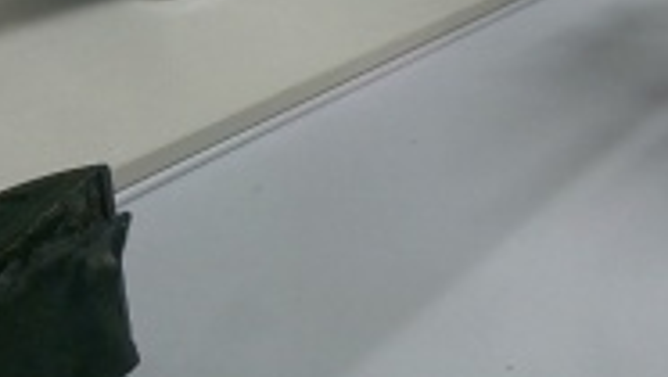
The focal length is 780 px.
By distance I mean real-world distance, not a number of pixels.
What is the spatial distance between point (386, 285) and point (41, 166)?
4.00 inches

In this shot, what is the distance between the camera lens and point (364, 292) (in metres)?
0.225

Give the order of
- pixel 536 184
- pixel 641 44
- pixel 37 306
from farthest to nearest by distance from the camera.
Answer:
pixel 641 44 → pixel 536 184 → pixel 37 306

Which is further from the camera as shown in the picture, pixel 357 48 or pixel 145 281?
pixel 357 48

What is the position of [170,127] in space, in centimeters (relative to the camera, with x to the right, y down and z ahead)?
(-4.9, -1.9, 24.6)

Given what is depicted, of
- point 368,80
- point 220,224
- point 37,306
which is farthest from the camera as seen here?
point 368,80

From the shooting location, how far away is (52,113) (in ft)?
0.800

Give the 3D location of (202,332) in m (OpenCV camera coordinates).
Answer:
(-0.033, 0.037, 0.209)

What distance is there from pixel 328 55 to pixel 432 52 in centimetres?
5.8

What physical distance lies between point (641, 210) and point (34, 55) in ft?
0.692

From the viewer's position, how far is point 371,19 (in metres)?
0.311

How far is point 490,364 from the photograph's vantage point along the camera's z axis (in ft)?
0.695

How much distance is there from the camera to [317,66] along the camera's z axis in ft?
0.925

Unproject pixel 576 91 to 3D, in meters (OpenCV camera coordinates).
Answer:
(0.102, -0.041, 0.318)

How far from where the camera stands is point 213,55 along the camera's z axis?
27.7 cm

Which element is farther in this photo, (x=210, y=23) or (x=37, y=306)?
(x=210, y=23)

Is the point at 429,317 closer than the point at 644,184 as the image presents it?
Yes

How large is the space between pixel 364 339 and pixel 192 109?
0.308ft

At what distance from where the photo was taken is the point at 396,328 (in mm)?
217

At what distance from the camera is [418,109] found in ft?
0.966

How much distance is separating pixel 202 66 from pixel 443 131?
0.289ft

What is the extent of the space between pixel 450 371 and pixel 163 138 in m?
0.110

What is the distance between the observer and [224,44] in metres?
0.282
